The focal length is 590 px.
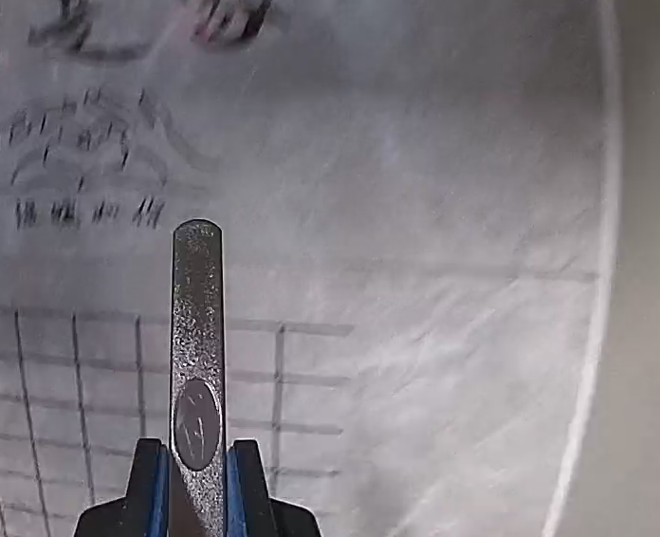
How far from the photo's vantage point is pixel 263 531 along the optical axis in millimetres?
89

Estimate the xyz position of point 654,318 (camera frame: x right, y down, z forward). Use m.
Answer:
(0.160, 0.021, 0.252)

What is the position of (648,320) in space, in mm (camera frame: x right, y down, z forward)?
(160, 22, 258)

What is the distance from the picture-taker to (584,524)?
0.30 m

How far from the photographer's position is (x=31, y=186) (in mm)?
303

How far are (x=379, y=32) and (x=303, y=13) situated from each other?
0.04 metres

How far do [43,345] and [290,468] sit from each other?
17.0 centimetres

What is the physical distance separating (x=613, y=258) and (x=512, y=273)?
0.06 metres

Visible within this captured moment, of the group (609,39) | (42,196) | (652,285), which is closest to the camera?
(652,285)

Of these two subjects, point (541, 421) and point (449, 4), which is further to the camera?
point (541, 421)

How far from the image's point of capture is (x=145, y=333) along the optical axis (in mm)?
321

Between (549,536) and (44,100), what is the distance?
0.42 m

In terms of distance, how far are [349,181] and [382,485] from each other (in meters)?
0.18

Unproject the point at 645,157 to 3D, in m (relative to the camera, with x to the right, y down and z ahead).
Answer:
(0.162, -0.056, 0.261)

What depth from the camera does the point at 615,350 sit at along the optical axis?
294 mm

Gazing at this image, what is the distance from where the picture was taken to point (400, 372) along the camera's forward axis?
0.32 m

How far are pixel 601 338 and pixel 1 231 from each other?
36.0 cm

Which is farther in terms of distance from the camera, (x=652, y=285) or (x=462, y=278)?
(x=462, y=278)

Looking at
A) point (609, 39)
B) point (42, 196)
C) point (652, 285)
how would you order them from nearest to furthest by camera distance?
point (652, 285) → point (609, 39) → point (42, 196)

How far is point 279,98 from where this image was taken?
0.959ft

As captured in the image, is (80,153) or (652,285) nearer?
(652,285)

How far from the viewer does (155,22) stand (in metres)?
0.28

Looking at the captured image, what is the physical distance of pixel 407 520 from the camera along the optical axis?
0.34 meters
